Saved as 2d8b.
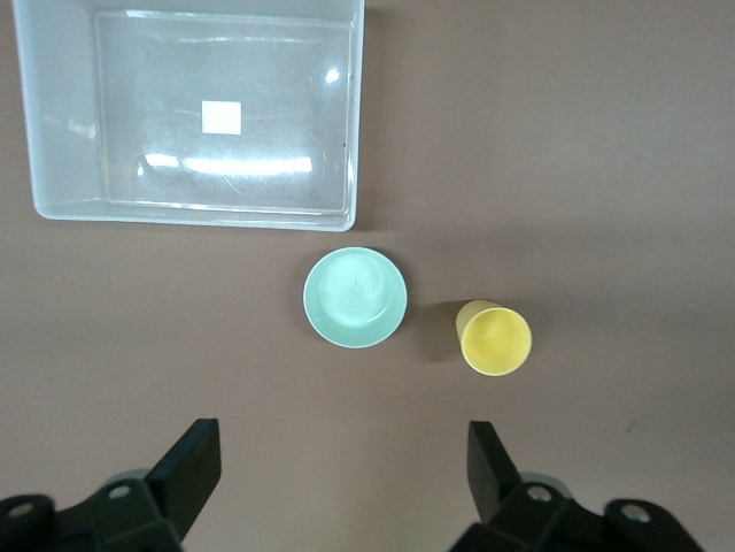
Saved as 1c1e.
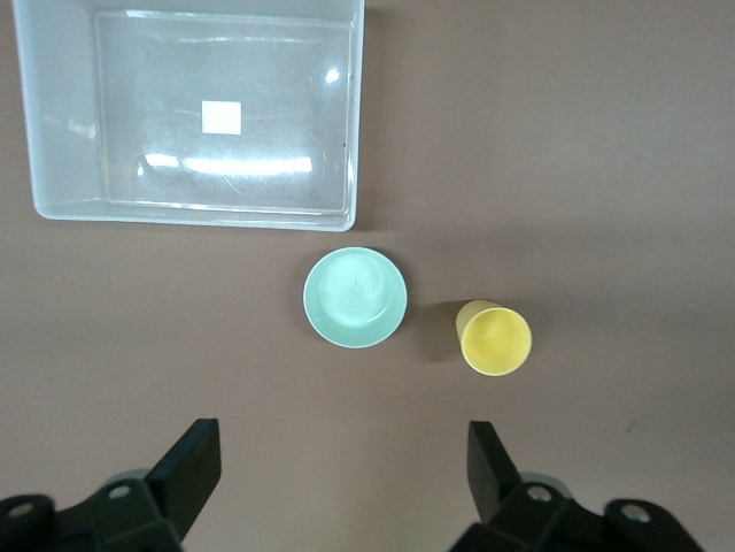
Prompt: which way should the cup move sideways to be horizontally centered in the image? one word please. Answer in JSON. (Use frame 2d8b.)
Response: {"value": "left"}

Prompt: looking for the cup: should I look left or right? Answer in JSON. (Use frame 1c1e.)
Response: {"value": "right"}

